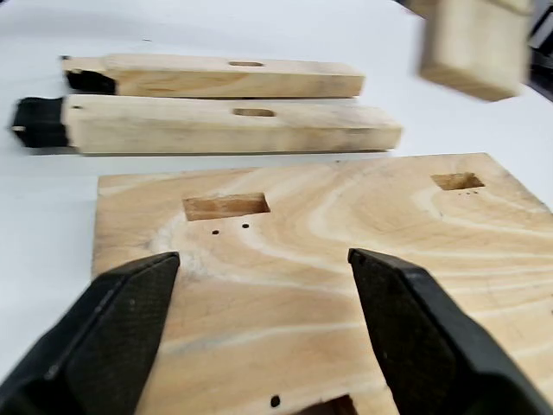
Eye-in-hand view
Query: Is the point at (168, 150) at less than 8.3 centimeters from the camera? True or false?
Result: False.
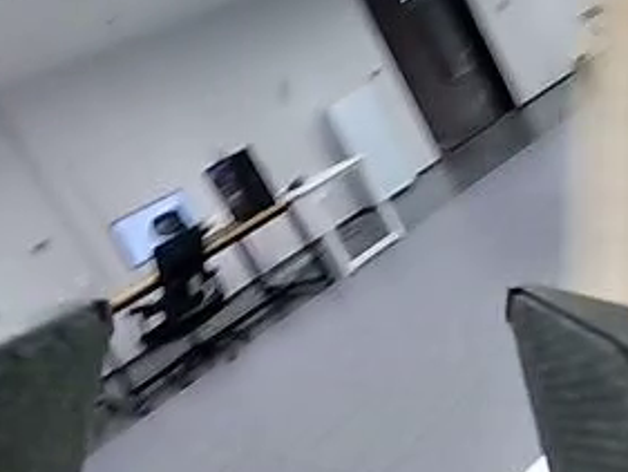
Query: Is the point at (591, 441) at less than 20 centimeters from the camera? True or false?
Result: True.
